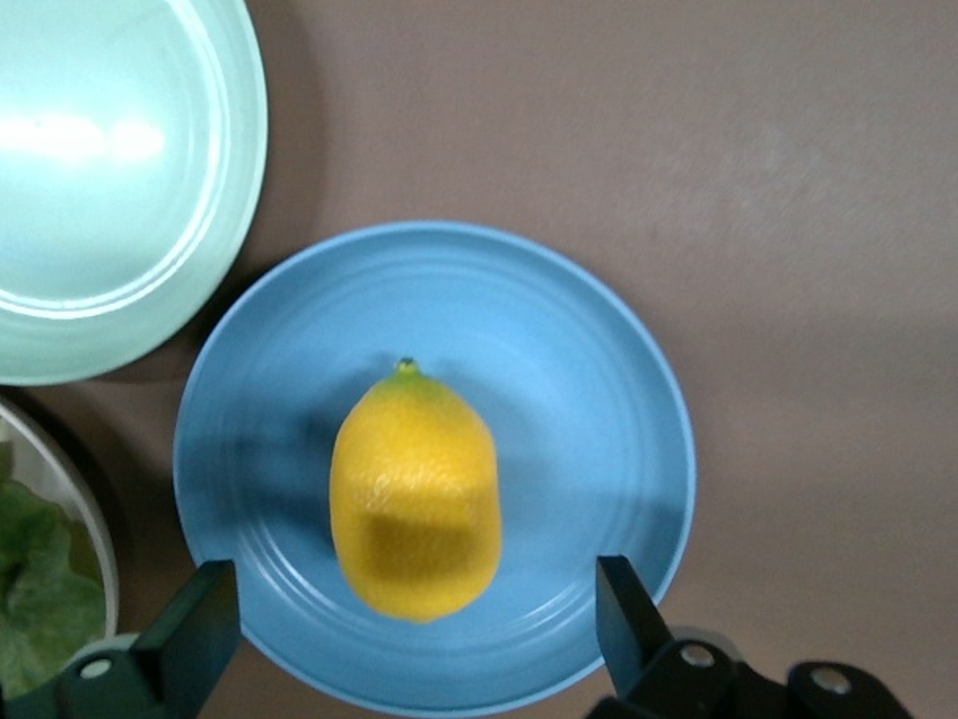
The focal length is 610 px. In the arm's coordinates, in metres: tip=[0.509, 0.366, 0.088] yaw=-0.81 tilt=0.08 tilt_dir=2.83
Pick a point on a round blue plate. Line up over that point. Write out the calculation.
Round blue plate: at (581, 373)
Where the gripper would land: (429, 520)
Offset right in the image ~ 0.054 m
Offset up in the image ~ 0.035 m
Image right, in the arm's axes = (cos(yaw), sin(yaw)) = (cos(-0.81), sin(-0.81)) = (0.689, -0.724)
Image up, in the arm's axes = (-sin(yaw), cos(yaw)) = (0.724, 0.689)
Move = offset right * image right + offset up * image up = 0.054 * (0.689, -0.724) + 0.035 * (0.724, 0.689) = (0.063, -0.015) m
Goal = tip + move = (0.509, 0.366) + (0.063, -0.015) = (0.572, 0.351) m
Distance to move = sqrt(0.063**2 + (-0.015)**2) = 0.065 m
Lined up before the move (within 0.02 m)? 0.065 >= 0.02, so no
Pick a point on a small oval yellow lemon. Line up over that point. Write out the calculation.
Small oval yellow lemon: at (416, 491)
Where the gripper would land: (429, 520)
Offset right in the image ~ -0.004 m
Offset up in the image ~ 0.009 m
Image right, in the arm's axes = (cos(yaw), sin(yaw)) = (cos(-0.81), sin(-0.81)) = (0.689, -0.724)
Image up, in the arm's axes = (-sin(yaw), cos(yaw)) = (0.724, 0.689)
Move = offset right * image right + offset up * image up = -0.004 * (0.689, -0.724) + 0.009 * (0.724, 0.689) = (0.004, 0.009) m
Goal = tip + move = (0.509, 0.366) + (0.004, 0.009) = (0.513, 0.375) m
Distance to move = sqrt(0.004**2 + 0.009**2) = 0.010 m
Lined up before the move (within 0.02 m)? 0.010 < 0.02, so yes
